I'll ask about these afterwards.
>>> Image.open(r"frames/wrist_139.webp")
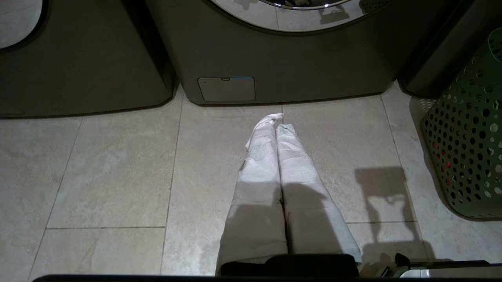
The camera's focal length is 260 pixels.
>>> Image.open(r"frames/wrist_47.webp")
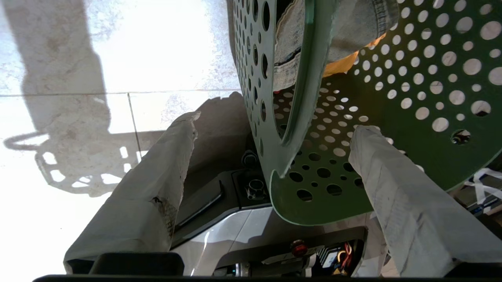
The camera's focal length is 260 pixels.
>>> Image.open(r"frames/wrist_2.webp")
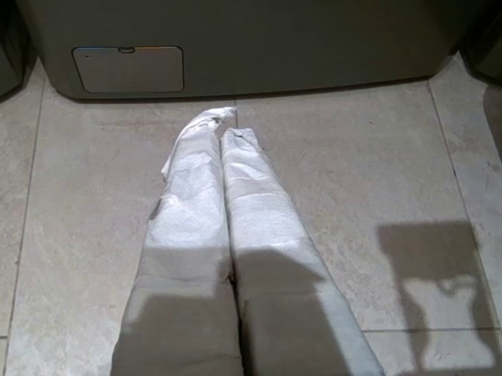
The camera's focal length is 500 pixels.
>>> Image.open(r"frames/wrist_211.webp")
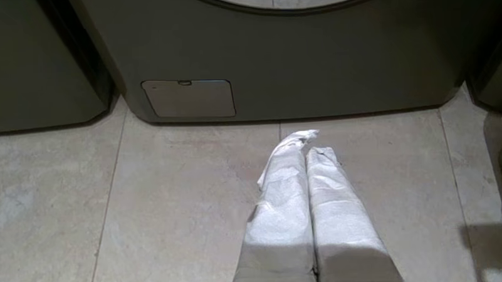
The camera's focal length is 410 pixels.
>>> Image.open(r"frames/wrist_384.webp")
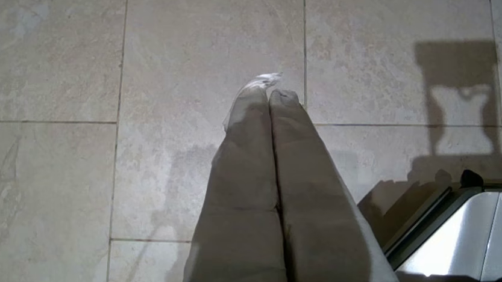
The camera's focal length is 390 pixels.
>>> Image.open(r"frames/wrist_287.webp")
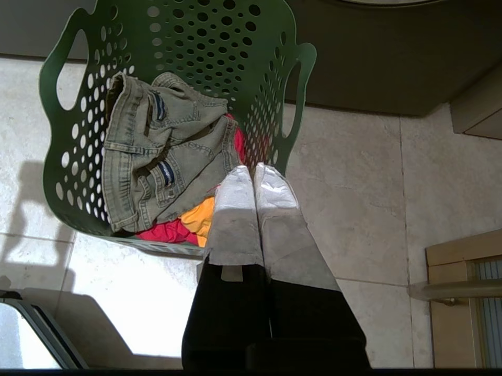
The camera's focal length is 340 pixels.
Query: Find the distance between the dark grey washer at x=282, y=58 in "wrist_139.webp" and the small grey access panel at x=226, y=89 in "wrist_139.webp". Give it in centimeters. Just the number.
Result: 19.4
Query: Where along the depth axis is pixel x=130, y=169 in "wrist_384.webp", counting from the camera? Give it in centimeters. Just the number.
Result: 68.3
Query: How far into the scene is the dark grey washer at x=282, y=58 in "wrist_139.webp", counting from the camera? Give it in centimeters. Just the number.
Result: 65.1
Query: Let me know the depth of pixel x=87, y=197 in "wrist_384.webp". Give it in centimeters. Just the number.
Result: 67.9
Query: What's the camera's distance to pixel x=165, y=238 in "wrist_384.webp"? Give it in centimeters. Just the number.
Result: 67.1
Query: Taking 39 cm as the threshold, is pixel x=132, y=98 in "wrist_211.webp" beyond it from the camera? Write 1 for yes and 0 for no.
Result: 1
